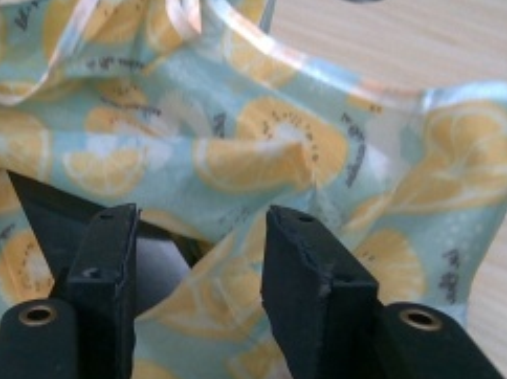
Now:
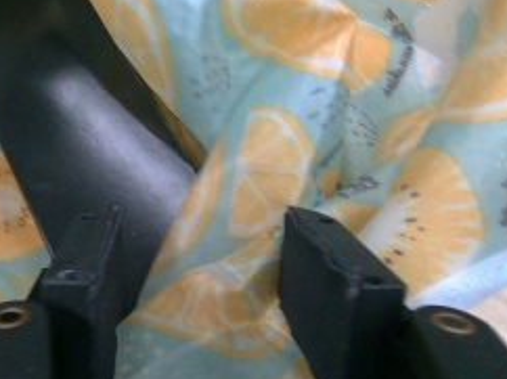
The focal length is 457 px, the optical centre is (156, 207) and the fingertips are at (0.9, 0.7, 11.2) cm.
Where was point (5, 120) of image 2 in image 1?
[34, 205]
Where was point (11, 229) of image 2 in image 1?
[41, 288]
